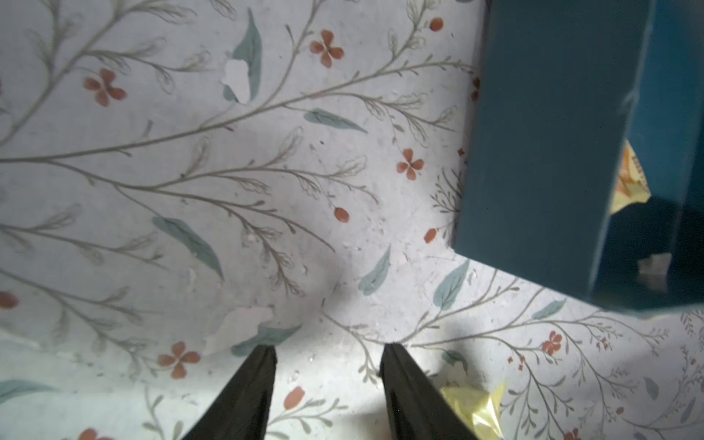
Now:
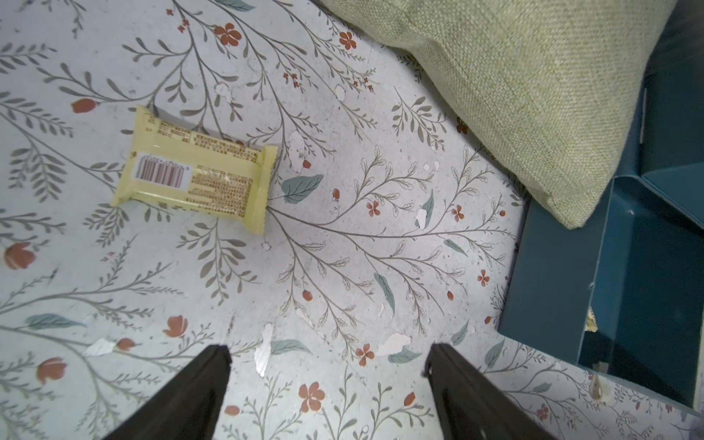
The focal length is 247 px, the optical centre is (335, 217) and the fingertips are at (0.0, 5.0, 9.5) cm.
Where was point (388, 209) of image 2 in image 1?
[146, 80]
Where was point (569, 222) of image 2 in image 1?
out of view
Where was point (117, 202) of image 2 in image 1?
out of view
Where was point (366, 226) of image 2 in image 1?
[99, 129]
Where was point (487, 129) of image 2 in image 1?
out of view
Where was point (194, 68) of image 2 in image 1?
out of view
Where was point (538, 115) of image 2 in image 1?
out of view
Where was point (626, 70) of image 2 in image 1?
out of view
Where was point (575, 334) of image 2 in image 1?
[588, 236]
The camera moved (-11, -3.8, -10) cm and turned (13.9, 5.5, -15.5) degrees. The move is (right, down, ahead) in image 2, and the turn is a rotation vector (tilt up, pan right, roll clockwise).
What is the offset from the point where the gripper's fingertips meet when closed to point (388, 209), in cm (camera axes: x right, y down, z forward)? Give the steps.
Match in image 1: (146, 80)
Lens distortion: small
Without the rotation = (146, 80) rotated by (-13.9, -5.5, 15.5) degrees = (167, 99)
Shift in x = 167 − 388 = -221 px
Pixels from centre = 167 − 335 = -168 px
Depth = (focal length × move right − pixels from centre × move ahead) / shift = (247 × (-11) − (-168) × (-10)) / (-221) = (-2717 − 1680) / (-221) = -4397 / (-221) = 19.9 cm
Right of the camera = (x − centre x) × depth / focal length = (388 − 335) × 19.9 / 247 = 4.3 cm
Down from the camera = (y − centre y) × depth / focal length = (209 − 217) × 19.9 / 247 = -0.6 cm
Offset = (right, down, depth) − fingertips = (4.3, -0.6, 19.9) − (0.0, 5.0, 9.5) = (4.3, -5.6, 10.4) cm
Between the fingers? no
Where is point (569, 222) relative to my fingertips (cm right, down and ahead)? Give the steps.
Match in image 1: out of view, so can't triangulate
Depth by eye ≈ 19.6 cm
Right of the camera ≈ 18.7 cm
Down from the camera ≈ 0.3 cm
Offset = (right, down, depth) − fingertips = (18.7, 0.3, 19.6) − (0.0, 5.0, 9.5) = (18.7, -4.7, 10.1) cm
Between the fingers? no
